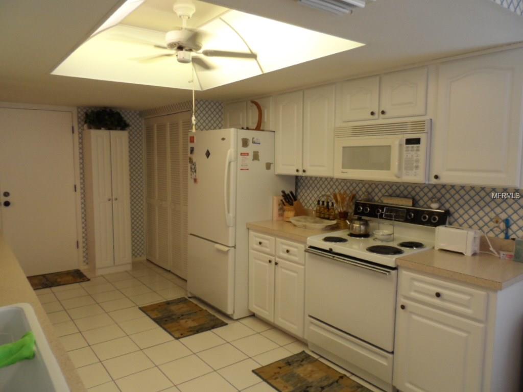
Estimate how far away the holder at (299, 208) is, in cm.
366.6
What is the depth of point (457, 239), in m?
2.294
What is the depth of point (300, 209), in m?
3.616
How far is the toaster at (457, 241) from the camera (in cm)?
236.9
